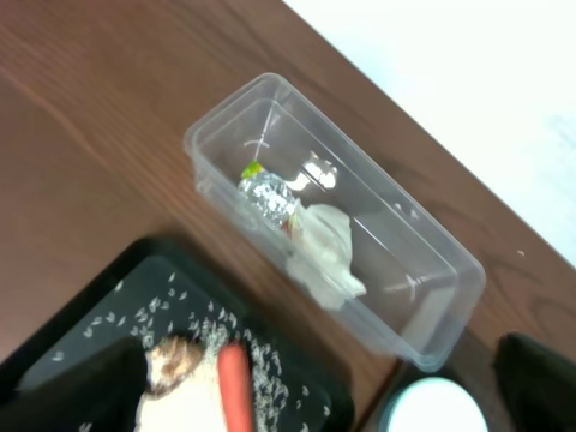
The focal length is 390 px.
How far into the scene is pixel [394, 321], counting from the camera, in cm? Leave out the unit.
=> 45.3
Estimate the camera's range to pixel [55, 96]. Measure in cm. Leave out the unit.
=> 44.0
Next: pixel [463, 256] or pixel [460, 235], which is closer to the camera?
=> pixel [463, 256]
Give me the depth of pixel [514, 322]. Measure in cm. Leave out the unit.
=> 50.1
